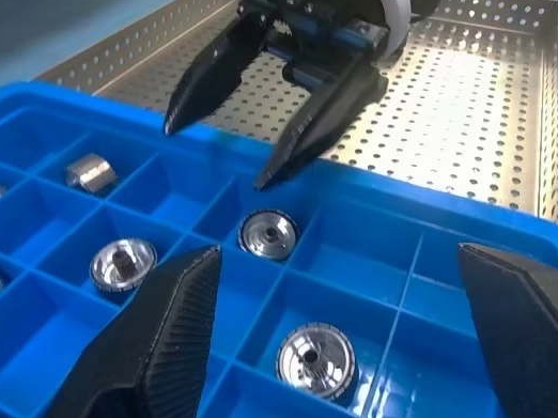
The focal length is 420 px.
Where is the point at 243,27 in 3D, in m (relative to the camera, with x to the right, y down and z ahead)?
(-0.018, -0.090, 0.207)

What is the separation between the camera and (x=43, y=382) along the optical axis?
19.5 centimetres

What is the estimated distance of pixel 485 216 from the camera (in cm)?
19.4

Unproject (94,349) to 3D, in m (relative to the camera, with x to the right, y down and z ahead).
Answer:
(-0.029, 0.022, 0.065)

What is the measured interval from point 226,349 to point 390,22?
17.4 centimetres

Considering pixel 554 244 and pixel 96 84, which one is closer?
pixel 554 244

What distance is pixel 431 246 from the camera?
21.5 cm

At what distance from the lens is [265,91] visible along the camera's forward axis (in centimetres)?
40.7

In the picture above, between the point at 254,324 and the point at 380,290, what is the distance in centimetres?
8.0

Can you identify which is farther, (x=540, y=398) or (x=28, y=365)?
(x=28, y=365)

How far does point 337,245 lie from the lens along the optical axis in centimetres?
24.7

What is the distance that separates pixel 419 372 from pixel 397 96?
27.9 centimetres

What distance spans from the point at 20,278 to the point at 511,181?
32.1 centimetres

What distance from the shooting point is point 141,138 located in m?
0.266

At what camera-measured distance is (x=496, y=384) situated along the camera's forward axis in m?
0.080

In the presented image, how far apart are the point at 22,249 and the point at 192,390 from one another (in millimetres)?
226

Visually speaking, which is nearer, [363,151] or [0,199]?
[0,199]

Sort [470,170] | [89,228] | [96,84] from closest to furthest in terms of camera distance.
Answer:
[89,228] < [470,170] < [96,84]

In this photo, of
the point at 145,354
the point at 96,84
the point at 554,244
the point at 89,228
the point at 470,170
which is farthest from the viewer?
the point at 96,84

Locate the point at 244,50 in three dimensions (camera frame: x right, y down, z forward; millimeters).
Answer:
(-18, -80, 213)

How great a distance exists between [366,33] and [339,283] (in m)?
0.128

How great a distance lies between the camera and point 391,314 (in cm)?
18.5

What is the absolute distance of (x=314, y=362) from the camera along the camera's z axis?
0.184m
